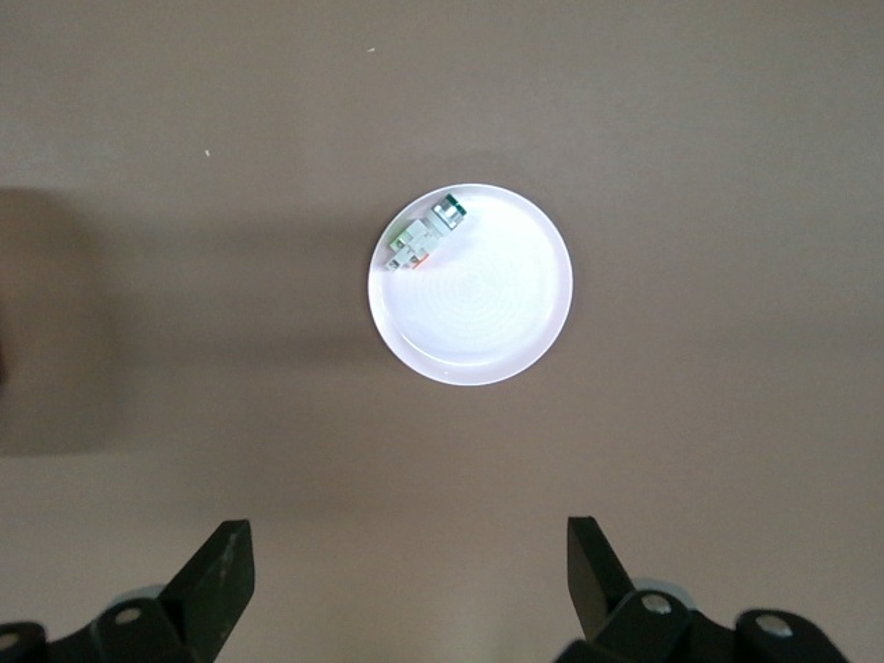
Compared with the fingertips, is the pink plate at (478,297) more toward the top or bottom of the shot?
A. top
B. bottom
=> A
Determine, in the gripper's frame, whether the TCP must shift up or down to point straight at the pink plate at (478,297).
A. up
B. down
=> A
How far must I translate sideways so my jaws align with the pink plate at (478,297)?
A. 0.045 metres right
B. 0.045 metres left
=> A
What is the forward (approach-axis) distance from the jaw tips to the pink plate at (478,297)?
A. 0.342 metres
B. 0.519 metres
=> A
